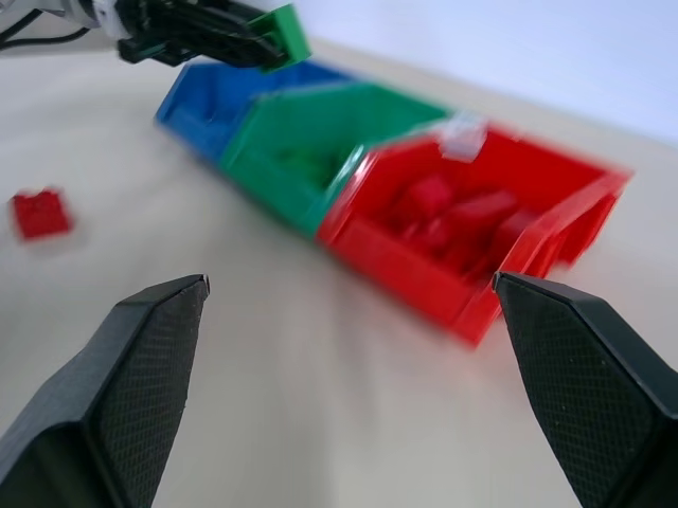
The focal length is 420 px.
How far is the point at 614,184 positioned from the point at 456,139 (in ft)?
0.358

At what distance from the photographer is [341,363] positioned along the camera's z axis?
0.719 feet

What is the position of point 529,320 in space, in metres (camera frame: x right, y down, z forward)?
(0.041, 0.014, 0.086)

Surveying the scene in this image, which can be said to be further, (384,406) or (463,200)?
(463,200)

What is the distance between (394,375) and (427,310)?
3.9cm

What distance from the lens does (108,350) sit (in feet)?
0.208

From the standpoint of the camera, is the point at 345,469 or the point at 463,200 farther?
the point at 463,200

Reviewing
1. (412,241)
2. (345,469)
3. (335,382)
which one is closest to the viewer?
(345,469)

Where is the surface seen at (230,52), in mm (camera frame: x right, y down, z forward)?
(-62, -121, 251)

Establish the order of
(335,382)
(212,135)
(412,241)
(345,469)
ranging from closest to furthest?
(345,469)
(335,382)
(412,241)
(212,135)

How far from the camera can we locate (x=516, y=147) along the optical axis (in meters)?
0.323

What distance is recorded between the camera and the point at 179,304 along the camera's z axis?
0.271 feet

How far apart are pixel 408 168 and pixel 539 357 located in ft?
0.725

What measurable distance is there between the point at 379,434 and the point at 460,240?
0.431 feet

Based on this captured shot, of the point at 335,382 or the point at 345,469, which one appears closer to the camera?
the point at 345,469

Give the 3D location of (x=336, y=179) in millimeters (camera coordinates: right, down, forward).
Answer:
(2, -47, 271)

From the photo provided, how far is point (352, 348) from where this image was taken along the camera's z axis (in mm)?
227

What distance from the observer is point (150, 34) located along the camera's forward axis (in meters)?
0.264

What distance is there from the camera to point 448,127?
1.036ft

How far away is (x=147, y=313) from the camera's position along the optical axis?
0.233 ft

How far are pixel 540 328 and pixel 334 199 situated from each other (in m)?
0.196

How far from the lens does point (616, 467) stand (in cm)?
6.1

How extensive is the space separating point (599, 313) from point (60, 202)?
0.328m
